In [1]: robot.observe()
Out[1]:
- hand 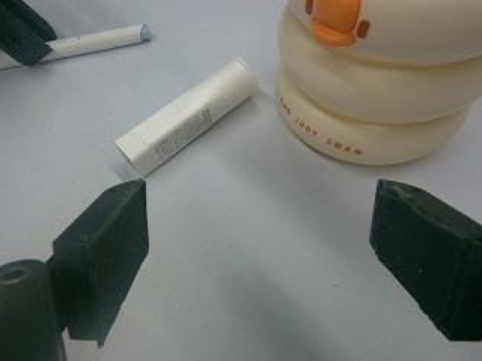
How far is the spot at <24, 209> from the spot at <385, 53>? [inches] 7.5
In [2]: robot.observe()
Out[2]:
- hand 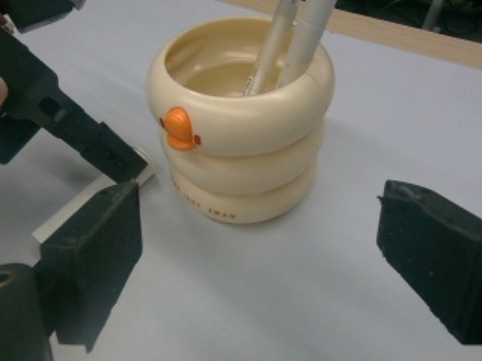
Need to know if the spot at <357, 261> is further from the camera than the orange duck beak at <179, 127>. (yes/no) yes
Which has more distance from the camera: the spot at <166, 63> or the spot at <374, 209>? spot at <374, 209>
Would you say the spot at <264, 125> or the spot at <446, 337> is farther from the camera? spot at <446, 337>
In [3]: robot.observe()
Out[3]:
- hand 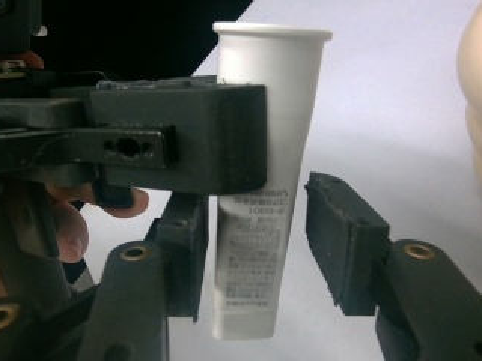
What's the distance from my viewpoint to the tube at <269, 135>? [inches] 2.4
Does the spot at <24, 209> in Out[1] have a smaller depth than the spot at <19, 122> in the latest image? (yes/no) no
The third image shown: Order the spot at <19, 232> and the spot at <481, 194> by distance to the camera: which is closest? spot at <19, 232>
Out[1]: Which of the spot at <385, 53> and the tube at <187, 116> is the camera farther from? tube at <187, 116>
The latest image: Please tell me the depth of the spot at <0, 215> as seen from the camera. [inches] 4.0
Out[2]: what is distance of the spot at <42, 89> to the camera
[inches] 6.0
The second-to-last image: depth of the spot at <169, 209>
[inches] 9.0
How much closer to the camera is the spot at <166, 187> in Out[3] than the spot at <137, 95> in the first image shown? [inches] 6.2
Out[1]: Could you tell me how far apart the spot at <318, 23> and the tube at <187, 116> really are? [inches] 3.3
